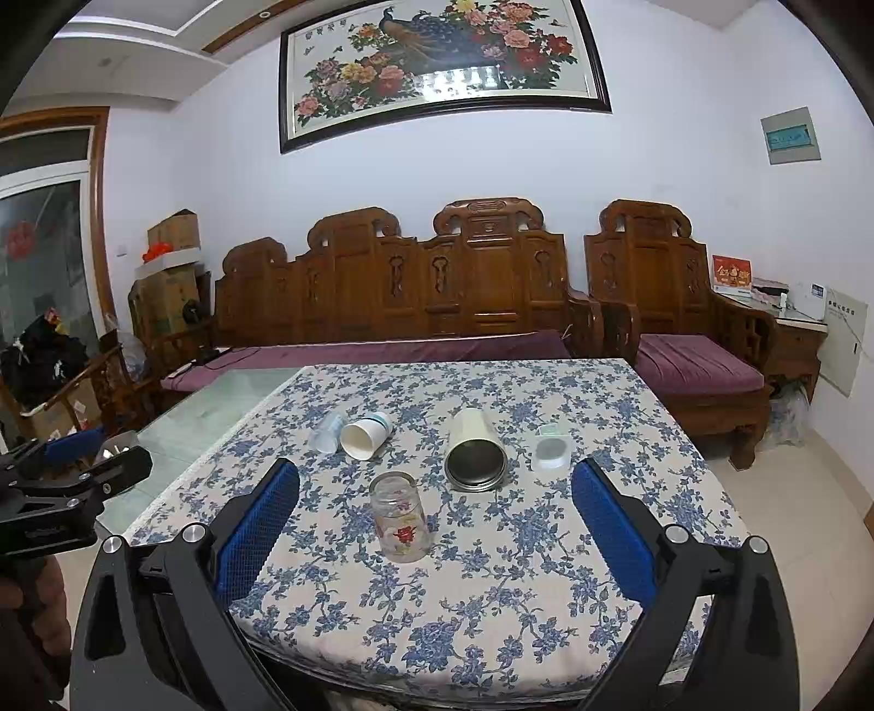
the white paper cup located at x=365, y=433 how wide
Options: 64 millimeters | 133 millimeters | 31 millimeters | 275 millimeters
64 millimeters

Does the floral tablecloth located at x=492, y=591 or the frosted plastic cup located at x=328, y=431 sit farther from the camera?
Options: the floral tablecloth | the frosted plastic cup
the frosted plastic cup

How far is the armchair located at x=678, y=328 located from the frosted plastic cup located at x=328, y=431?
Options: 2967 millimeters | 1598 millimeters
1598 millimeters

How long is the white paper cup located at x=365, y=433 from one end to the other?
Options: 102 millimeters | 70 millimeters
102 millimeters

